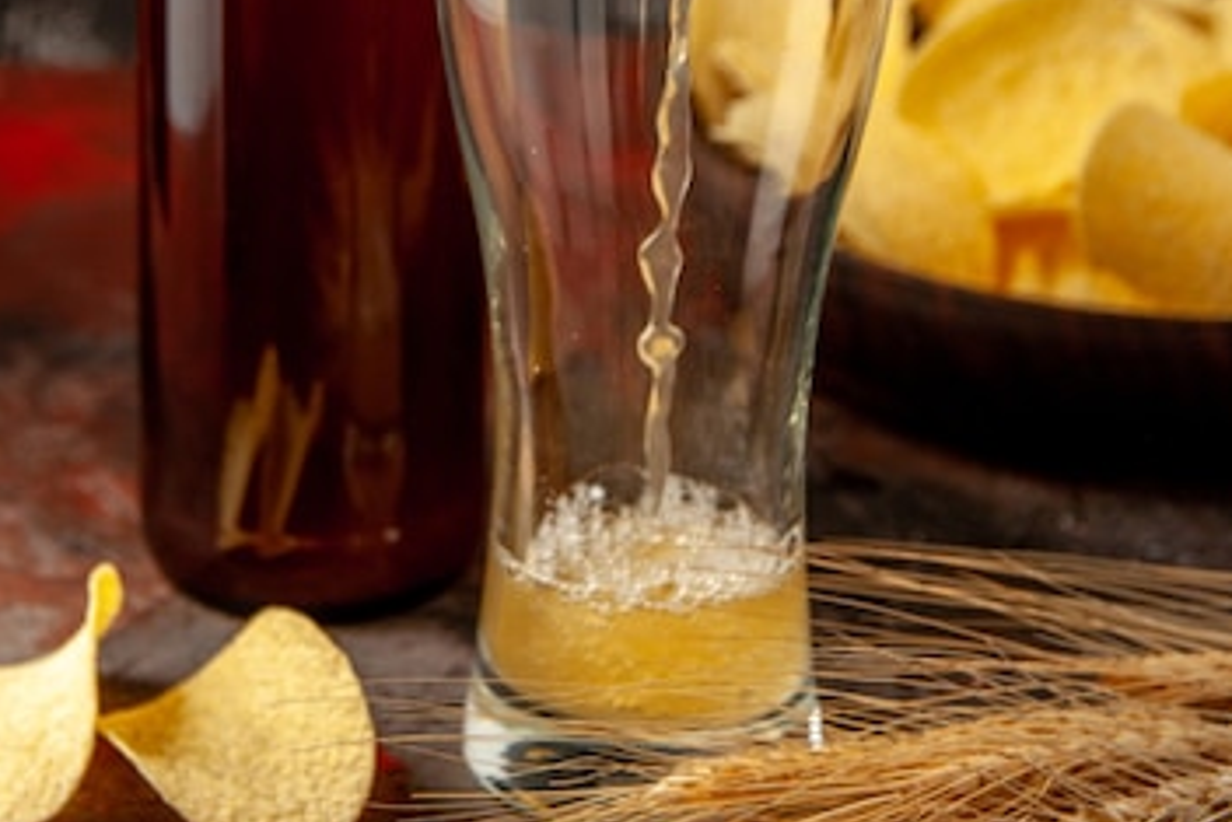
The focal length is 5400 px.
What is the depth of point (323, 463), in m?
0.952
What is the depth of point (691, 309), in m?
0.877
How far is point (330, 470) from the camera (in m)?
0.952
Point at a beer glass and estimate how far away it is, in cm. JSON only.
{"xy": [659, 127], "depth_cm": 85.9}
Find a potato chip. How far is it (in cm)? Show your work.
Position in the image: (1044, 82)
Edges: (911, 120), (1191, 29)
Size in pixels = sqrt((1191 - 911)**2 + (120 - 29)**2) = 294 px
True size ~ 5.7 cm
Depth = focal length * true size / size in pixels = 5400 * 5.7 / 294 = 104.7 cm
